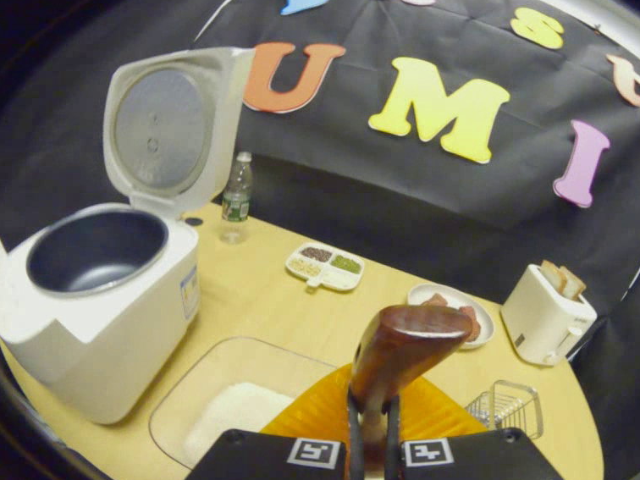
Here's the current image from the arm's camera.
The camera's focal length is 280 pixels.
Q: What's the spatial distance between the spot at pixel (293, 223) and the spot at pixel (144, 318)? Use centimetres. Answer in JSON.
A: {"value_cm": 66.9}
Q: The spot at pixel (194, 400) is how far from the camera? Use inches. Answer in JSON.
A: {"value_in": 9.4}
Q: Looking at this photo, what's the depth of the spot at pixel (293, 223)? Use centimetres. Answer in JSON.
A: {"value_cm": 86.1}
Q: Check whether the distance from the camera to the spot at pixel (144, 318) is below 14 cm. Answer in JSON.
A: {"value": false}
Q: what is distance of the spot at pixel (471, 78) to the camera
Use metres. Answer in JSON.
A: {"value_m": 0.592}
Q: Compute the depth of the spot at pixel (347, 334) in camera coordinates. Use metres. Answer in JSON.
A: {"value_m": 0.419}
